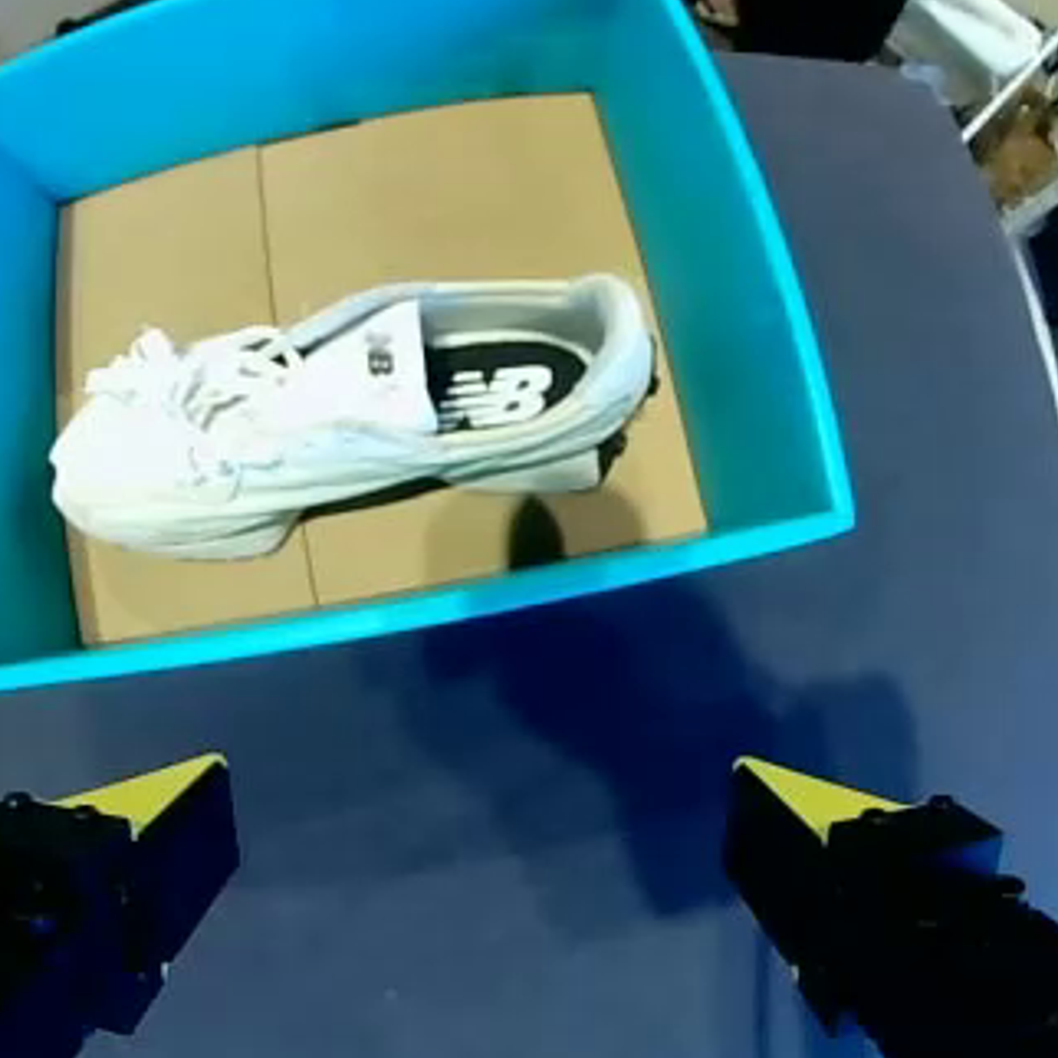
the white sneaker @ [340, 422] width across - 8 centimeters.
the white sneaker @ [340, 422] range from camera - 25 centimeters.
